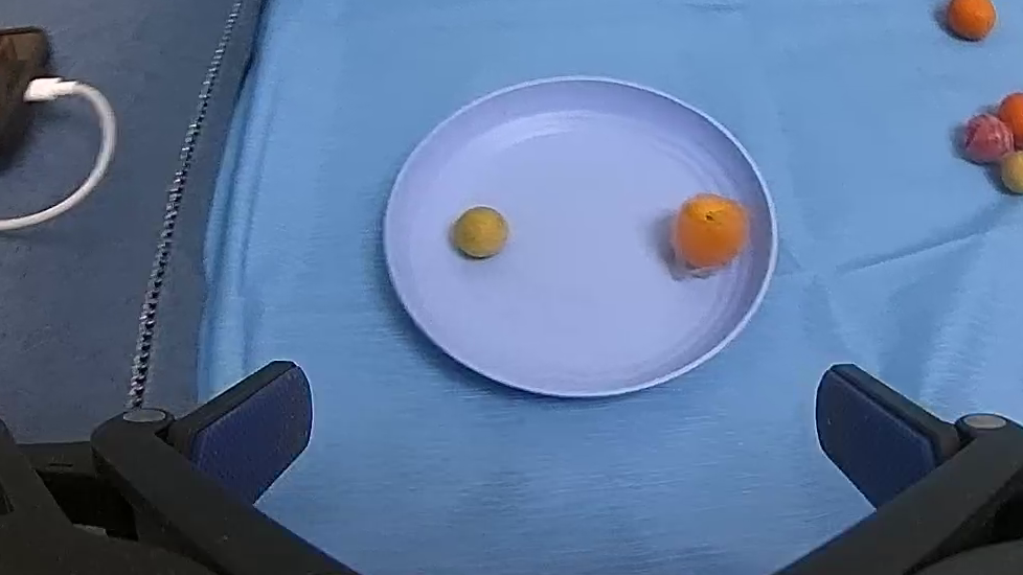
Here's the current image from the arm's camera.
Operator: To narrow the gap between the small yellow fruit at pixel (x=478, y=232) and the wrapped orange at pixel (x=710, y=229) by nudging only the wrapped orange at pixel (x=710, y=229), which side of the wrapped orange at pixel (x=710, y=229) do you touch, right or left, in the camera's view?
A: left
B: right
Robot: B
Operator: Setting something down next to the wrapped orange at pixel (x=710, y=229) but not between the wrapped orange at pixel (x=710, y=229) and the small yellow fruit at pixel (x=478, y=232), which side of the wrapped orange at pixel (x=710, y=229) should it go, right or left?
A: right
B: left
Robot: A
